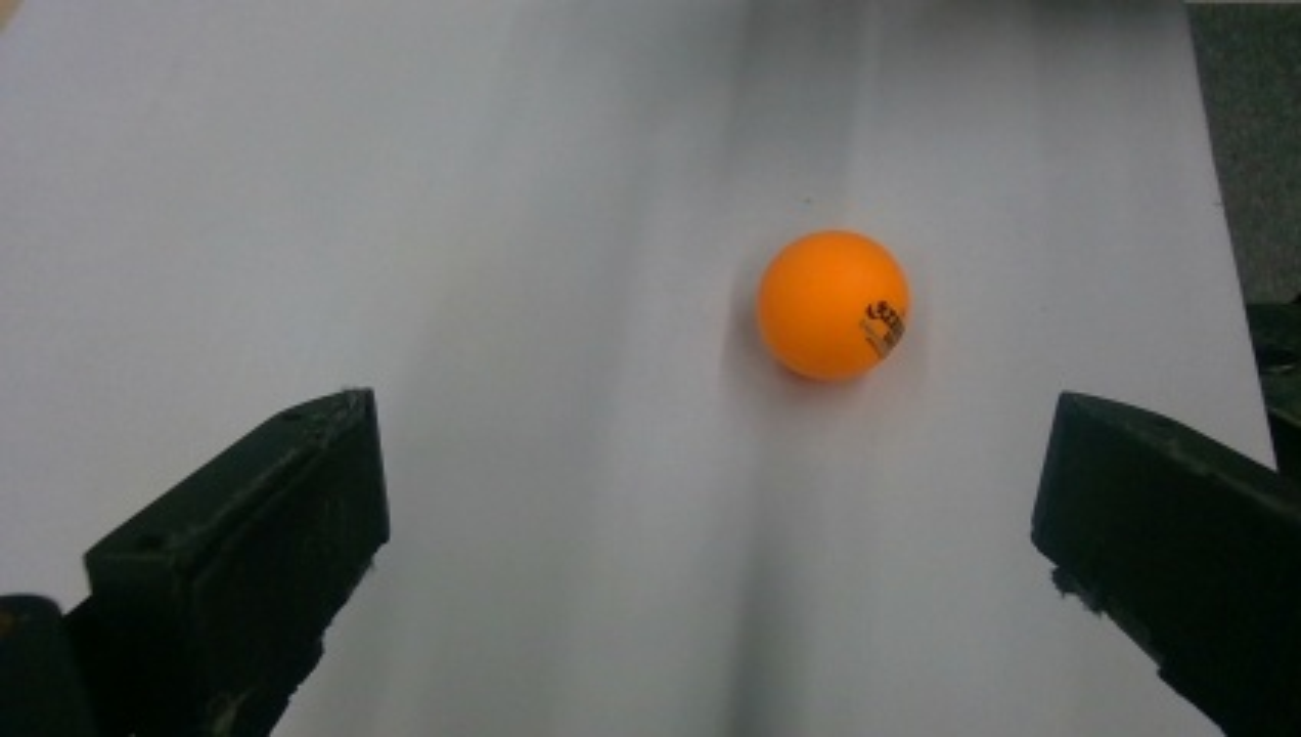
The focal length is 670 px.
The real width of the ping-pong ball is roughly 37 millimeters.
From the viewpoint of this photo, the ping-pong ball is 167 millimeters away.
